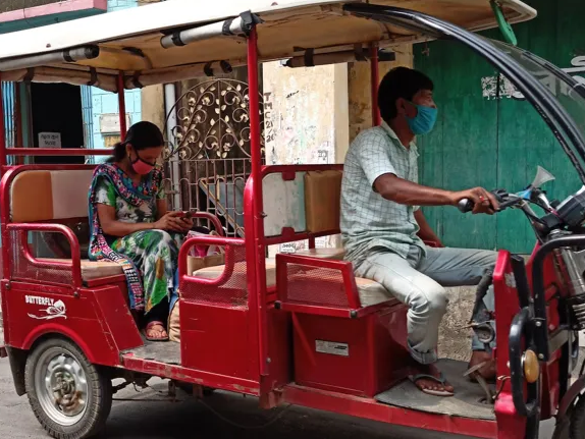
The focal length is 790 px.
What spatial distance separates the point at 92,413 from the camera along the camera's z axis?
13.7ft

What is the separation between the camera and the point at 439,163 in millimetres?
7703

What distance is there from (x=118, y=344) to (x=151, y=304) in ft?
1.21

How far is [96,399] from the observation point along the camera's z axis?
4.15 metres

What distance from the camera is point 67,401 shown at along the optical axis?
433 cm

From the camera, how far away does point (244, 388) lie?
361cm

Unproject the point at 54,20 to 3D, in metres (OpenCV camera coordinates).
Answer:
(-2.47, -2.06, 8.19)

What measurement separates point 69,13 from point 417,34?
16.2 feet

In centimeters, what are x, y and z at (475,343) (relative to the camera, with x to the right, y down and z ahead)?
(80, 55, 352)

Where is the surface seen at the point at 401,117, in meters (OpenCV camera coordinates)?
(0.53, -0.50, 3.93)

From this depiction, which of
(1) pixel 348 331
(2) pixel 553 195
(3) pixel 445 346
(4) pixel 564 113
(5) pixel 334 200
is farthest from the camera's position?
(2) pixel 553 195

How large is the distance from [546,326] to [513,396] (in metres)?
0.31

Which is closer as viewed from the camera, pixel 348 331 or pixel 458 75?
pixel 348 331

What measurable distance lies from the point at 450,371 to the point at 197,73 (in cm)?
237

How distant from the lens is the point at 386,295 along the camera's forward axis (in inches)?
142

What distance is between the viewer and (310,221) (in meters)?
4.18

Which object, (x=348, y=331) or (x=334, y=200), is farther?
(x=334, y=200)

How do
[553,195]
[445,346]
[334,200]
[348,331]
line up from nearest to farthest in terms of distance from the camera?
[348,331], [334,200], [445,346], [553,195]

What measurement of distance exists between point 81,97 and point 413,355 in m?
6.12

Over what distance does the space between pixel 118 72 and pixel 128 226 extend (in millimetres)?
1152

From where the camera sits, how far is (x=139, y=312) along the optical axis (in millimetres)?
4399

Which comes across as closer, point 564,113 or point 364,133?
point 564,113

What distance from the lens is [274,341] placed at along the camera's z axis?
12.0 feet
